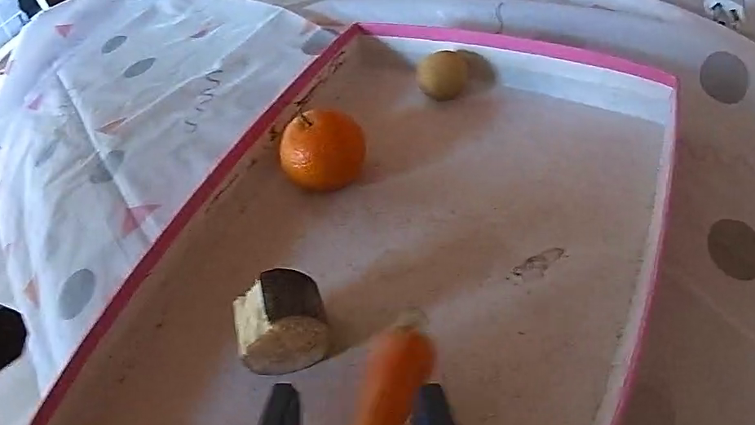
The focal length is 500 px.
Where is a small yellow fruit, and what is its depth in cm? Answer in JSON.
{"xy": [441, 76], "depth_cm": 24.8}
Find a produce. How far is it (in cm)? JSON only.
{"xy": [400, 363], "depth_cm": 16.3}
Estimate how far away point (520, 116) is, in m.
0.238
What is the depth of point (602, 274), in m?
0.180
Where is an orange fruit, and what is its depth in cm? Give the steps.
Location: (324, 145)
Endpoints: (279, 150), (365, 150)
Size in the image = 365 - 279 = 86 px
Physical size ≈ 3.9 cm
Distance = focal length * physical size / size in the image = 500 * 3.9 / 86 = 22.7 cm
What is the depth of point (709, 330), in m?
0.159
